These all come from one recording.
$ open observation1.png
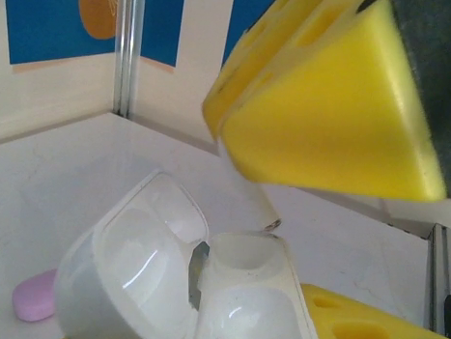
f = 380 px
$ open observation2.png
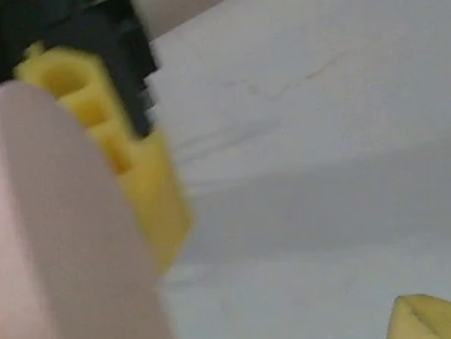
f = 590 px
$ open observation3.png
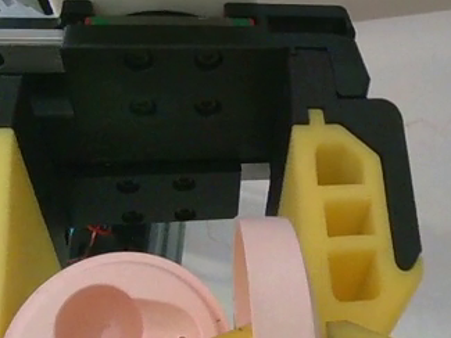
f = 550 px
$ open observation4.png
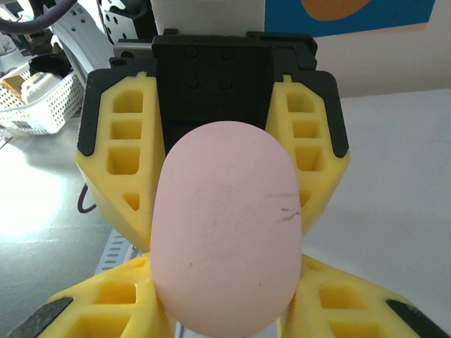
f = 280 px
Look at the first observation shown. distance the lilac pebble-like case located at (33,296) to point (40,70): 0.48 meters
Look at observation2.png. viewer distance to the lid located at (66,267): 0.08 meters
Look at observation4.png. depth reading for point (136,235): 0.09 meters
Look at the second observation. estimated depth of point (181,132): 0.59 meters
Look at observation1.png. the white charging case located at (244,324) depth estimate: 0.06 meters
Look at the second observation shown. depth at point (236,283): 0.45 meters
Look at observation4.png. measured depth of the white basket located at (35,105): 0.65 meters
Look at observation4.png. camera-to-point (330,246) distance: 0.38 meters
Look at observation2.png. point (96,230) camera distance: 0.09 meters
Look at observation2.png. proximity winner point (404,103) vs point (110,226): point (110,226)
